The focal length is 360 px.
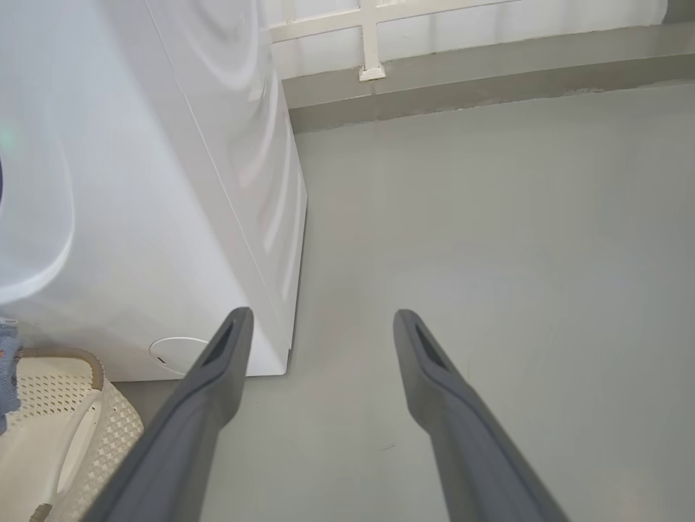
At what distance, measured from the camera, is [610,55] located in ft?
2.86

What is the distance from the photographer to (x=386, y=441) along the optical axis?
1.343 feet

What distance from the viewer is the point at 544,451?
0.39 metres

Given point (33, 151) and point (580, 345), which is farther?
point (580, 345)

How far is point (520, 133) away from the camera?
0.81 meters

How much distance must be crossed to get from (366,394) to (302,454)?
0.337 ft

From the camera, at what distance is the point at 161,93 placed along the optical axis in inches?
8.63

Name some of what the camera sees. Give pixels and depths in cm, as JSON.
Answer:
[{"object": "low wall ledge", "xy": [500, 64], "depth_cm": 92.1}, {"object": "white washing machine", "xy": [139, 182], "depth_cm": 24.1}]

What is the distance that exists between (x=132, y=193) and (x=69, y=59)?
0.304 feet

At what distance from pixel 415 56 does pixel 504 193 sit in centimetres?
60.0

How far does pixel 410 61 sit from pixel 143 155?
100.4cm

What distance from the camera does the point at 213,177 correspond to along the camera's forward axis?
290mm

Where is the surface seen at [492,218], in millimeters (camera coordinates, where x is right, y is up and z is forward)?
(247, 72, 636)

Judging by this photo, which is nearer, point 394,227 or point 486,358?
point 486,358

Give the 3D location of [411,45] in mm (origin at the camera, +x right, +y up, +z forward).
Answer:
(181, 610, 1020)

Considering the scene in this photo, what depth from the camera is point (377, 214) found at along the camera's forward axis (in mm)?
687

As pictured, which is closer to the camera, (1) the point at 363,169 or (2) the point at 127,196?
(2) the point at 127,196

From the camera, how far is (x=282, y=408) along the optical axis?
45.0 centimetres
